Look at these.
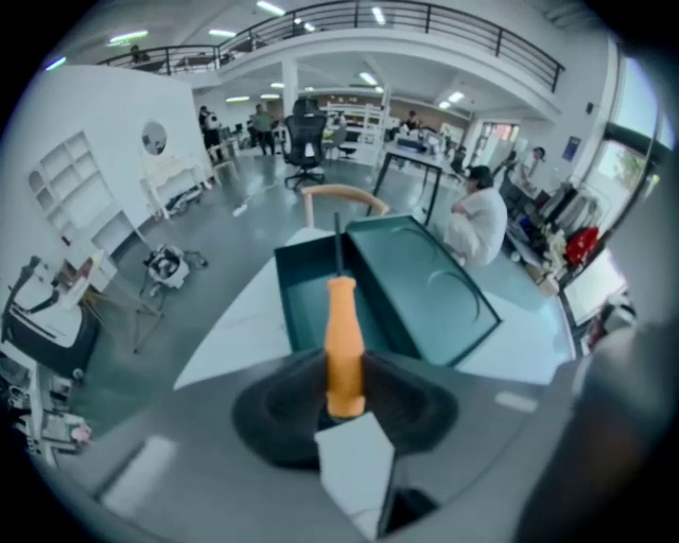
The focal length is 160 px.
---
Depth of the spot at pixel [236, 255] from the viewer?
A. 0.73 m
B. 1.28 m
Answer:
B
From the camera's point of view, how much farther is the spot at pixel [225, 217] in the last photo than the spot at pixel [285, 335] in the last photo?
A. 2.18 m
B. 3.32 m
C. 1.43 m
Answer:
C
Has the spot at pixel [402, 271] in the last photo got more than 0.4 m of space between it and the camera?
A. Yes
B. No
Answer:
B
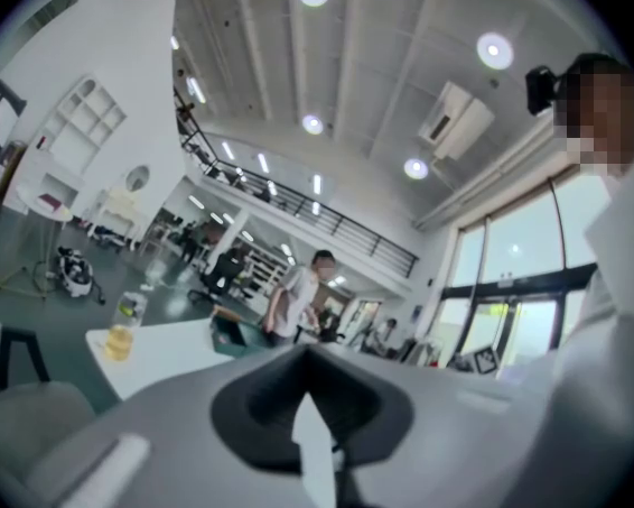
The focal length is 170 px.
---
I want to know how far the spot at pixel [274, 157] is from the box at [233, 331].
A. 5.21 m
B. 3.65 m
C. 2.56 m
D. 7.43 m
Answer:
D
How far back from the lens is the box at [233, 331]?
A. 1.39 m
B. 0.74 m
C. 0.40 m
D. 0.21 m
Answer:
B
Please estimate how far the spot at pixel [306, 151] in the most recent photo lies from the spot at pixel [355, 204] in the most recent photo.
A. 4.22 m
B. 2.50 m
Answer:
B
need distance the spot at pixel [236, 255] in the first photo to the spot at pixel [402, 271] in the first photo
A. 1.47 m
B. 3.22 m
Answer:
A
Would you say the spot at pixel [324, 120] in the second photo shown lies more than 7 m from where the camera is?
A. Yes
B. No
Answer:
B
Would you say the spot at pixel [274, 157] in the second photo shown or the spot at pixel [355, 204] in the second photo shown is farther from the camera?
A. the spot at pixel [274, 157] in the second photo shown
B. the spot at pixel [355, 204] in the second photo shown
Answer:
A
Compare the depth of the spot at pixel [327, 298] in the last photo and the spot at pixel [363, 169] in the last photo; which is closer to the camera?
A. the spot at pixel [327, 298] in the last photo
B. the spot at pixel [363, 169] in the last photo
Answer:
B
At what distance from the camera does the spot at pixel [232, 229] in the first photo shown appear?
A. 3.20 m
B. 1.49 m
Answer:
B
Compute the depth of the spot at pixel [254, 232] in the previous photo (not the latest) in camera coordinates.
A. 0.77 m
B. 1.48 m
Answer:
B
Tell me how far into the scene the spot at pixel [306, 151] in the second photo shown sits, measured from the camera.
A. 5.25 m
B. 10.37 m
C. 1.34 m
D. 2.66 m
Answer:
A
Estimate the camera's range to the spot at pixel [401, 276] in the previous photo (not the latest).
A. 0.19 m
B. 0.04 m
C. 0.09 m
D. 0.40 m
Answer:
A
